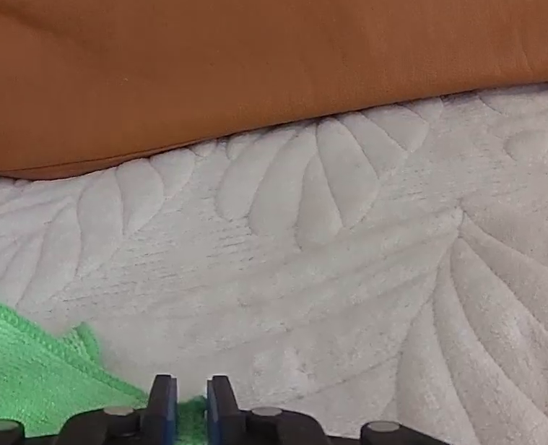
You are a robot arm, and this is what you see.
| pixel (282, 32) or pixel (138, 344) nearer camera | pixel (138, 344) |
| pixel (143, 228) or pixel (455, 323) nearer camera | pixel (455, 323) |
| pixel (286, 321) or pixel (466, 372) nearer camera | pixel (466, 372) |
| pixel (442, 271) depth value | 20.4cm |
